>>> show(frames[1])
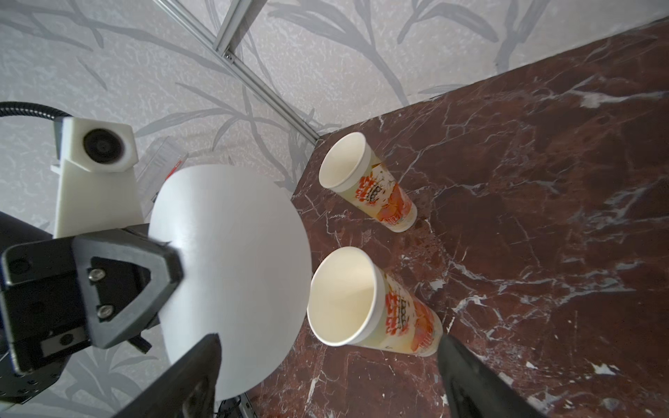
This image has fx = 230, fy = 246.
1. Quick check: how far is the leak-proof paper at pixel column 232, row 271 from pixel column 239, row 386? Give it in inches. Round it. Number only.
2
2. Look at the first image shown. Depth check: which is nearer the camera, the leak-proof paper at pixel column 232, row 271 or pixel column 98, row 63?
leak-proof paper at pixel column 232, row 271
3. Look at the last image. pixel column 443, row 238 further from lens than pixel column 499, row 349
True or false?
True.
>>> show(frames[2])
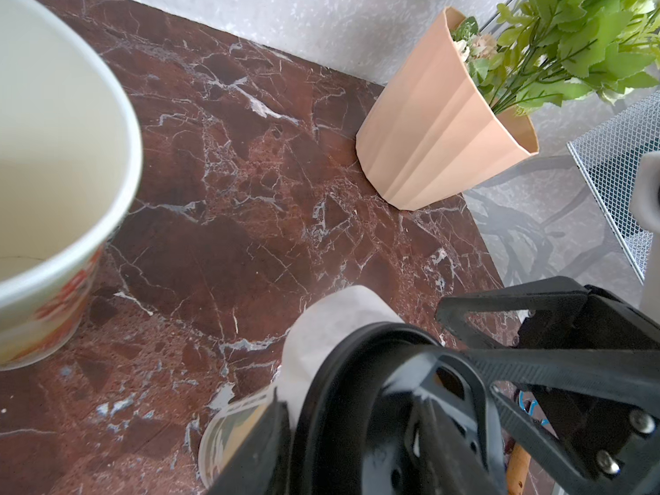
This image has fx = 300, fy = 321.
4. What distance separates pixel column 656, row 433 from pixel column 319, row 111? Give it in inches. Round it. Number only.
17
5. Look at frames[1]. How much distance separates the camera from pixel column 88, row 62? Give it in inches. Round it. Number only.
22
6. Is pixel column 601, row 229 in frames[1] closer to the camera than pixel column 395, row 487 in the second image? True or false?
False.
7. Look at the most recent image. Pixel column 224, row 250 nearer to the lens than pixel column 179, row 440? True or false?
False.
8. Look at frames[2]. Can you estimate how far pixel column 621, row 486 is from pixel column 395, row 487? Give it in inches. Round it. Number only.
4
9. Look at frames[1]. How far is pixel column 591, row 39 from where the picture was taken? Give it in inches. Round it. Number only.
13
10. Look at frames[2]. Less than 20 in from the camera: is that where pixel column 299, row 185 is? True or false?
True.
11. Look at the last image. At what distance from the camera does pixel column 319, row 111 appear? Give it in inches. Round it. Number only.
17
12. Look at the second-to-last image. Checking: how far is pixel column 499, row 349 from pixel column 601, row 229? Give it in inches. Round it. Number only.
6
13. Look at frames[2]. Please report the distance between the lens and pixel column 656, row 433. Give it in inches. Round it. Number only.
4
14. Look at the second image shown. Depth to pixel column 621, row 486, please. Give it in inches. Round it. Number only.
4
